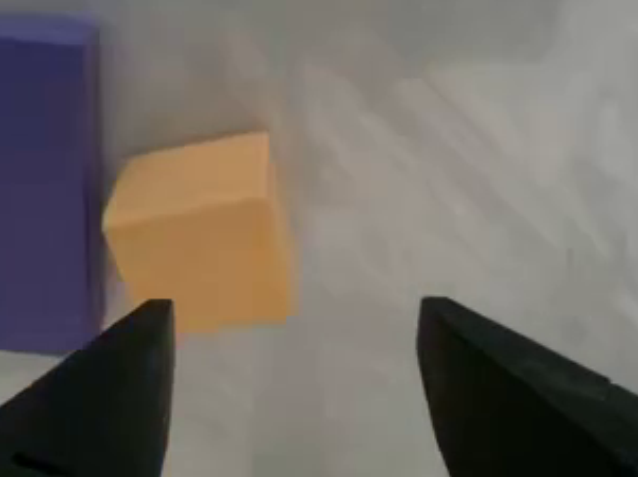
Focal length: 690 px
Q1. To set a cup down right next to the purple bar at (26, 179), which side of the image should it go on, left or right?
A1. Left.

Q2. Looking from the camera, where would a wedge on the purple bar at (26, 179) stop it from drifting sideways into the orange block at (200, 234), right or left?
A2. Right.

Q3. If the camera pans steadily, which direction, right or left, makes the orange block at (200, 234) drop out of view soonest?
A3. Right.

